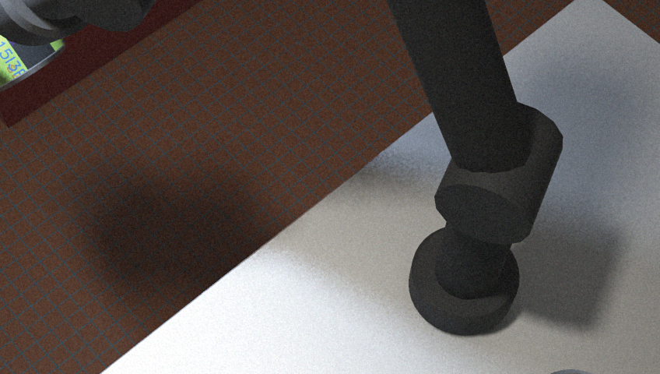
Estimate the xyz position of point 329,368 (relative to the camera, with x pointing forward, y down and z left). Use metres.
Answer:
(0.869, 0.152, 0.000)

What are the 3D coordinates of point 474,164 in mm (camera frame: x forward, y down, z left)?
(693, -15, -96)

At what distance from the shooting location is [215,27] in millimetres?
1958

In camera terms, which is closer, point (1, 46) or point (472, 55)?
point (472, 55)

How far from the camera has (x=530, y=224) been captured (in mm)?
706

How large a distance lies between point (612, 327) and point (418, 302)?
0.557 ft

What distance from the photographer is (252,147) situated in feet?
6.003

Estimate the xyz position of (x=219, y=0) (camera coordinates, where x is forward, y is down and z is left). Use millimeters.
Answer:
(1991, -356, 212)

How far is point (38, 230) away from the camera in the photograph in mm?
1737

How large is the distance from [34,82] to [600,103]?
3.628 ft

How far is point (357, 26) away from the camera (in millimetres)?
1970

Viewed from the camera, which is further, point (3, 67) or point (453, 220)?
point (3, 67)

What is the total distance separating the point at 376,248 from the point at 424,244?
0.175 ft

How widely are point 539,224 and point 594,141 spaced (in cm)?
10.8

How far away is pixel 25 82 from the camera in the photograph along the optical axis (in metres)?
1.779

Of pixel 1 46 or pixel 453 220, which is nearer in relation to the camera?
pixel 453 220

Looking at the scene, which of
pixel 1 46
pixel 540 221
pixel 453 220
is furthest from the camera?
pixel 540 221

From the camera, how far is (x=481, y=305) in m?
0.863

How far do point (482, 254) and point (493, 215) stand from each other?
85 mm

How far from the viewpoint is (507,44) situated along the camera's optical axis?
1.960m

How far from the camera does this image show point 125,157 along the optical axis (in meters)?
1.812

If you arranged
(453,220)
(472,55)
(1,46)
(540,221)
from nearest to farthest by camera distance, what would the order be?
(472,55)
(453,220)
(1,46)
(540,221)

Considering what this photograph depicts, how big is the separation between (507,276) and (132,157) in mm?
1065
